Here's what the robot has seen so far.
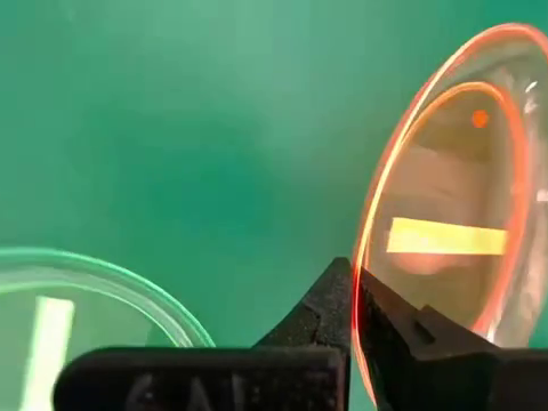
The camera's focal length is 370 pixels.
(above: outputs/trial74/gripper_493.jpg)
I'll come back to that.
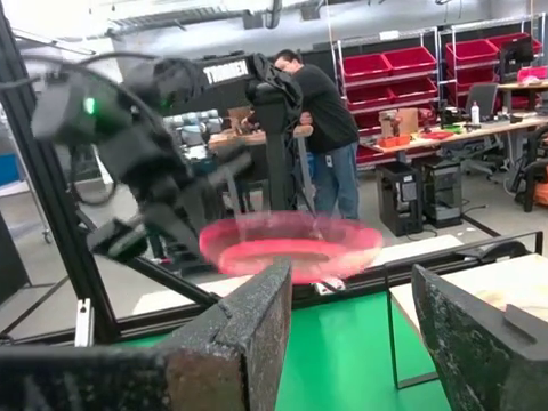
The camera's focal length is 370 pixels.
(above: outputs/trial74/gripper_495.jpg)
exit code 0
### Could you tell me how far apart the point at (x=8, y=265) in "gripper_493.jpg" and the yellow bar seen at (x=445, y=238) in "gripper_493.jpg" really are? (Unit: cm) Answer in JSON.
{"answer_cm": 17}

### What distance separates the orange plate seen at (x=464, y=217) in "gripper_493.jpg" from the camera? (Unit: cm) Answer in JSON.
{"answer_cm": 16}

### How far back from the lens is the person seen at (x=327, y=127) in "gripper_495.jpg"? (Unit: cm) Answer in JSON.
{"answer_cm": 249}

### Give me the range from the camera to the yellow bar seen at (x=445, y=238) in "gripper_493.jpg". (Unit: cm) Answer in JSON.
{"answer_cm": 15}

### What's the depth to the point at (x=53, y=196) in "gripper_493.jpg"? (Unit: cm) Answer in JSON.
{"answer_cm": 15}

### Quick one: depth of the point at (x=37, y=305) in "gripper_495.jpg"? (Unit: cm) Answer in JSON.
{"answer_cm": 269}

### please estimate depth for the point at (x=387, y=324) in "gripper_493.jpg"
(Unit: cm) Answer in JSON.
{"answer_cm": 7}

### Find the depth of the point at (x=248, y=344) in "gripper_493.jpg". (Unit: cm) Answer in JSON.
{"answer_cm": 17}

